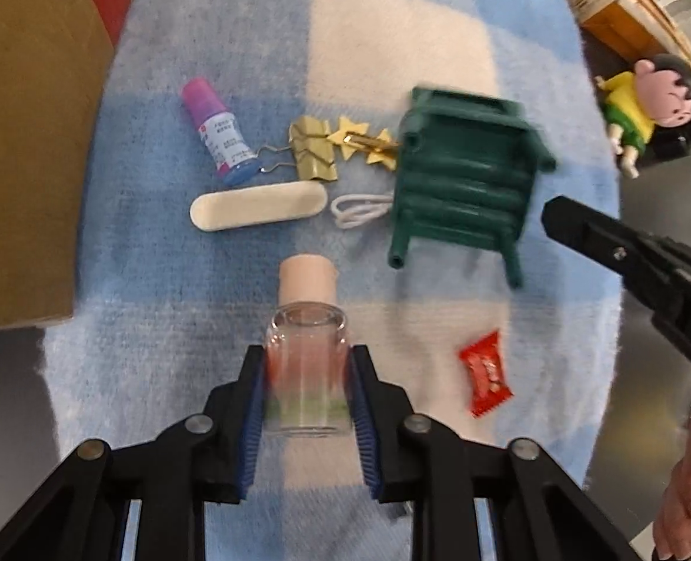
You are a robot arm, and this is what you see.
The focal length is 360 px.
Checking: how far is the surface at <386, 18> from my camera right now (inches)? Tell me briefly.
The depth of the surface at <386, 18> is 7.3 in.
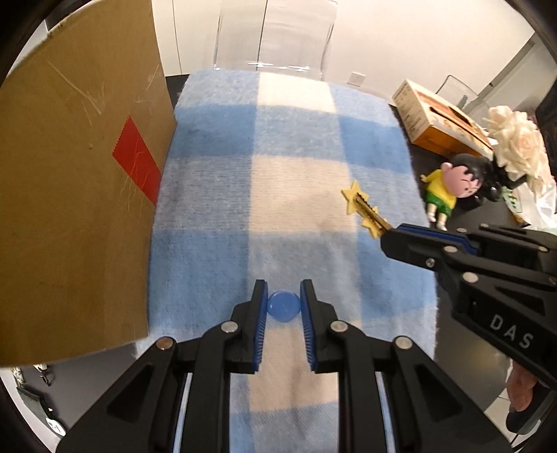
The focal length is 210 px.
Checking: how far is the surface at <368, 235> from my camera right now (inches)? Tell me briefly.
The depth of the surface at <368, 235> is 10.1 in.
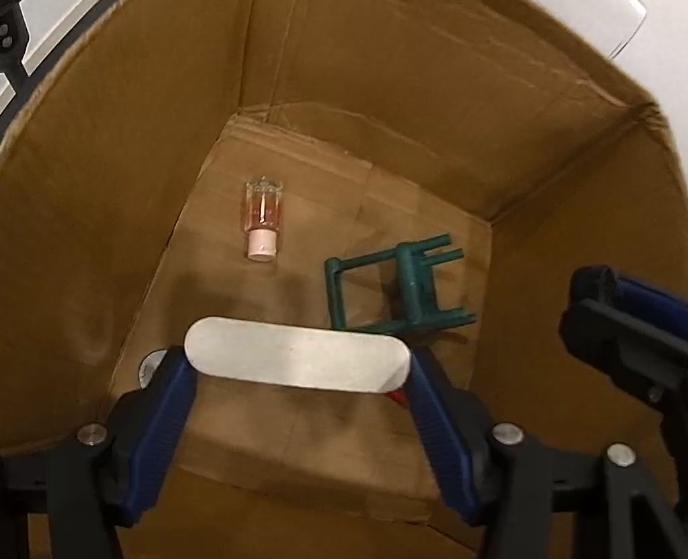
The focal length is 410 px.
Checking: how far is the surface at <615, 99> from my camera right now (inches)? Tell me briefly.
The depth of the surface at <615, 99> is 8.2 in.
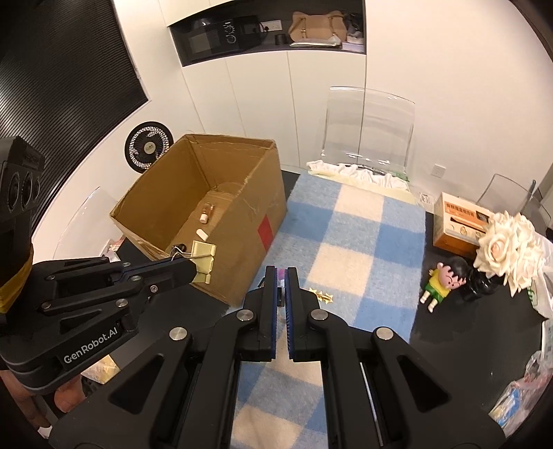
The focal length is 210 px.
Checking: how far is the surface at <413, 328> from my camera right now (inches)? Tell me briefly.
The depth of the surface at <413, 328> is 13.5 in.
